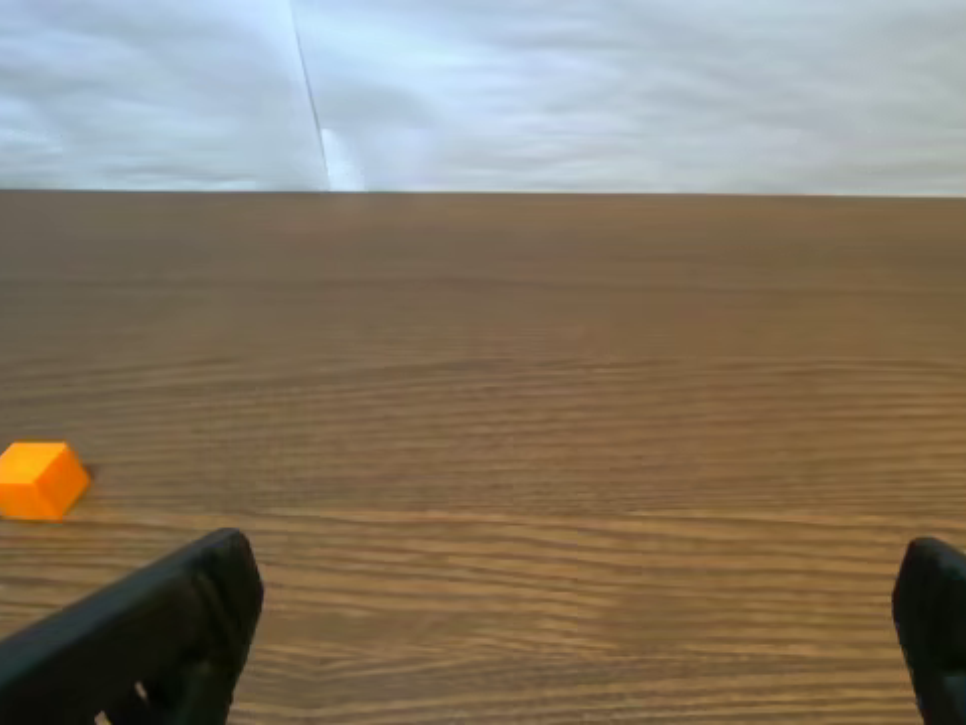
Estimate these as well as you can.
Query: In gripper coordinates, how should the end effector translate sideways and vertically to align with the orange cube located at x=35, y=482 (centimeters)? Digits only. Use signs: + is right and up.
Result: [-24.8, -11.2]
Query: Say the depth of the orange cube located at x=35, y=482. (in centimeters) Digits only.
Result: 29.6
